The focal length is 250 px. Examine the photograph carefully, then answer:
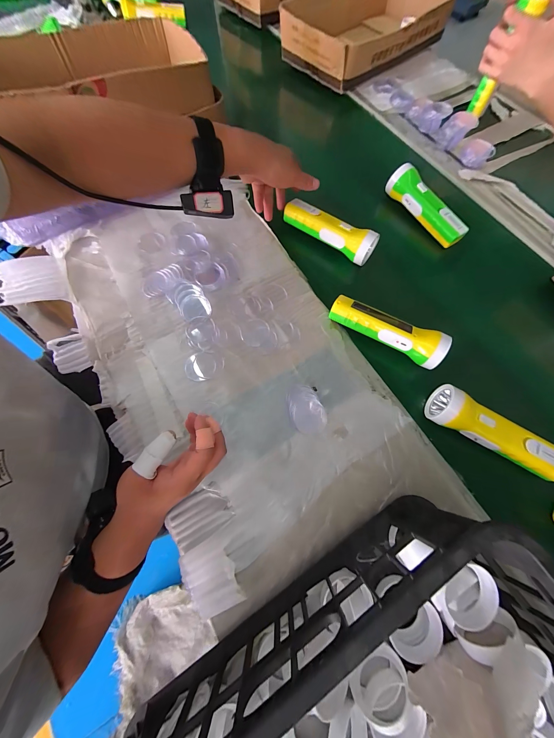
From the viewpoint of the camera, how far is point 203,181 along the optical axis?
32.8 cm

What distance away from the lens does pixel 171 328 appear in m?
0.39

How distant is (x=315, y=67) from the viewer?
0.58 m

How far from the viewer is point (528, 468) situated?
31.0 cm

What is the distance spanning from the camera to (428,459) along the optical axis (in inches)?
12.84

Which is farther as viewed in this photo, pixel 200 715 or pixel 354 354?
pixel 354 354

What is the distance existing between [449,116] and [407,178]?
0.23 m

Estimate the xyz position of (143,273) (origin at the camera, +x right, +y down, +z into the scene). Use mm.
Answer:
(-220, -157, 411)

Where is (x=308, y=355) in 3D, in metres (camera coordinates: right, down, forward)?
(0.048, -0.021, 0.371)

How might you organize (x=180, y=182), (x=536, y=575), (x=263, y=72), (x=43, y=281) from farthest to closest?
(x=263, y=72)
(x=43, y=281)
(x=180, y=182)
(x=536, y=575)

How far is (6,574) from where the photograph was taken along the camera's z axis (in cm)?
19.0

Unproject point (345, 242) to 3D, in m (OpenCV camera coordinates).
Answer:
(0.112, -0.207, 0.409)

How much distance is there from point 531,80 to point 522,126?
10.0 cm

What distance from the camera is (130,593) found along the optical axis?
864 millimetres

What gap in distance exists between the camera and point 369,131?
637mm

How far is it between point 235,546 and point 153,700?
0.14m

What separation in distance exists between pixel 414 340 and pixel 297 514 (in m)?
0.28

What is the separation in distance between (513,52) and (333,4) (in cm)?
47.1

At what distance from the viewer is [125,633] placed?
782 mm

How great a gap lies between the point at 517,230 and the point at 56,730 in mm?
1742

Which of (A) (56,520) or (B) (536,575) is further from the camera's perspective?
(A) (56,520)

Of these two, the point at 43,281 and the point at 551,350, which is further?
the point at 551,350

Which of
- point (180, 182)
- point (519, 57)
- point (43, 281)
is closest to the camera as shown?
point (180, 182)
